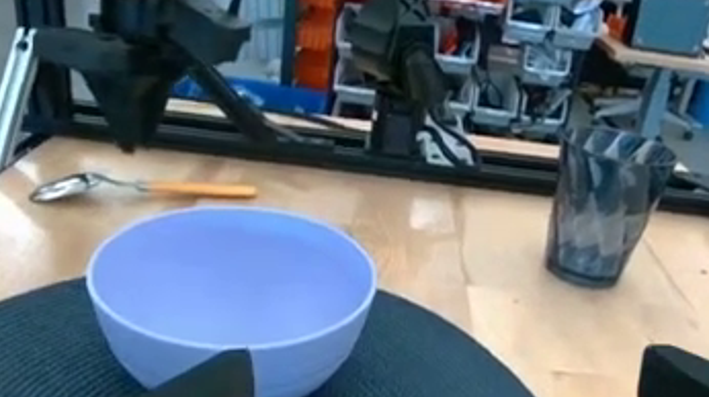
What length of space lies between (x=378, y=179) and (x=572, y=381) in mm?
338

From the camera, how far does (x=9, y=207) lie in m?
0.55

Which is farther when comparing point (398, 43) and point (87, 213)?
point (398, 43)

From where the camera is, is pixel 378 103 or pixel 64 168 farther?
pixel 378 103

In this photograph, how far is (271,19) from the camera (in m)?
2.77

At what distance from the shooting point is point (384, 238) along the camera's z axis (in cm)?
57.5

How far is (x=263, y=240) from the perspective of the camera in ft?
1.36

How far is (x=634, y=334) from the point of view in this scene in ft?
1.55

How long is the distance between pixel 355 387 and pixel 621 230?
0.26 meters

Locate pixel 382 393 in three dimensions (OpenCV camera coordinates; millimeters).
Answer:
(16, 114, 379)

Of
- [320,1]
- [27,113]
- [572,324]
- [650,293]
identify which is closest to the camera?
[572,324]

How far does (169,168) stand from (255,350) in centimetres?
40.7

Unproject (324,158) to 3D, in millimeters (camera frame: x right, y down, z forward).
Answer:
(-30, -40, 704)

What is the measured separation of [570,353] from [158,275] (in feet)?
0.90

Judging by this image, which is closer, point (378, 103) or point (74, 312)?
point (74, 312)

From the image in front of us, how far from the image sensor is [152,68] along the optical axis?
533mm

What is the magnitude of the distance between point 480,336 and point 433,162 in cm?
28.9

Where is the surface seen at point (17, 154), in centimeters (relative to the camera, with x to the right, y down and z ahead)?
(-32.4, -4.1, 65.7)

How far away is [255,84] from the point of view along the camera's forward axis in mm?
2593

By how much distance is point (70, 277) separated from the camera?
0.46m

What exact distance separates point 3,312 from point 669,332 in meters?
0.46

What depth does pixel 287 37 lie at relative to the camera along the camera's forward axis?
2710 mm

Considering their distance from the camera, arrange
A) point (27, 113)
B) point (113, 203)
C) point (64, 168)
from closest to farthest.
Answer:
point (113, 203), point (64, 168), point (27, 113)
